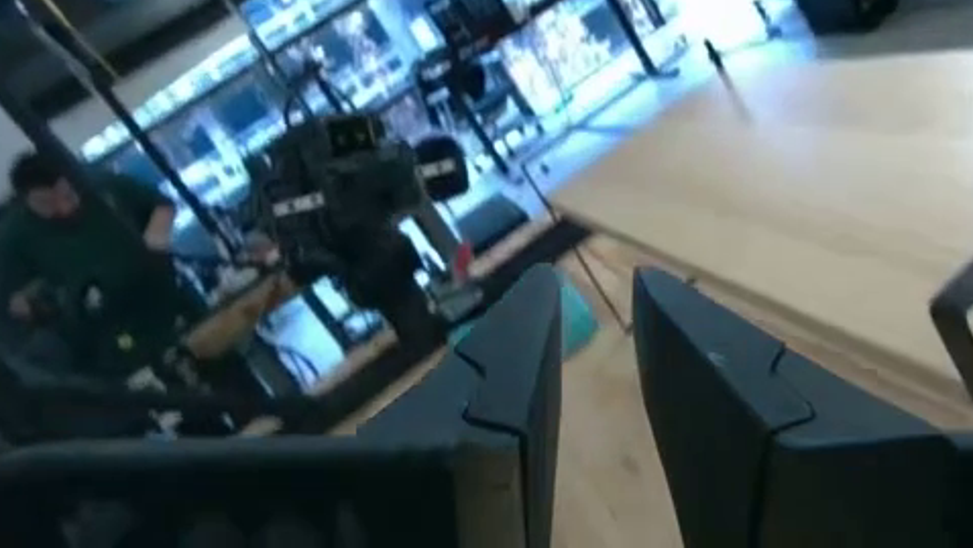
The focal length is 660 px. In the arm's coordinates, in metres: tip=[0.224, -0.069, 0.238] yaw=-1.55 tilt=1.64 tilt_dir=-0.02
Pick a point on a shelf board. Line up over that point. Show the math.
Shelf board: pixel (878, 202)
Where the gripper would land: below the image
Error right in the image ≈ 0.093 m
Error up in the image ≈ 0.169 m
Image right, in the arm's axes = (cos(yaw), sin(yaw)) = (cos(-1.55), sin(-1.55)) = (0.021, -1.000)
Image up, in the arm's axes = (-sin(yaw), cos(yaw)) = (1.000, 0.021)
Move = error right × image right + error up × image up = 0.093 × (0.021, -1.000) + 0.169 × (1.000, 0.021) = (0.171, -0.089) m
Goal = tip + move = (0.224, -0.069) + (0.171, -0.089) = (0.395, -0.158) m
Distance to move = √(0.171² + (-0.089)²) = 0.193 m
Lined up before moving (within 0.02 m)? 0.193 ≥ 0.02, so no
